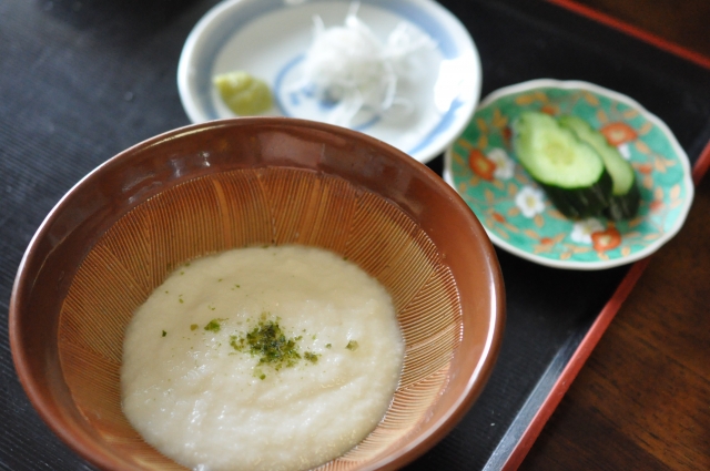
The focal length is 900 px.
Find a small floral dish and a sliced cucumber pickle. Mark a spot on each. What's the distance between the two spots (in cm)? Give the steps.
Small floral dish: pixel (529, 203), depth ≈ 37.0 cm
Sliced cucumber pickle: pixel (561, 165), depth ≈ 36.4 cm
Difference in the image plane ≈ 1.9 cm
Depth difference = 37.0 - 36.4 = 0.6 cm
Distance = sqrt(difference in the image plane^2 + depth difference^2) = sqrt(1.9^2 + 0.6^2) = 2.0 cm
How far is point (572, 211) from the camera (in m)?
0.36
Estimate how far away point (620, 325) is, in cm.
32.1
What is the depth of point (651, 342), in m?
0.32
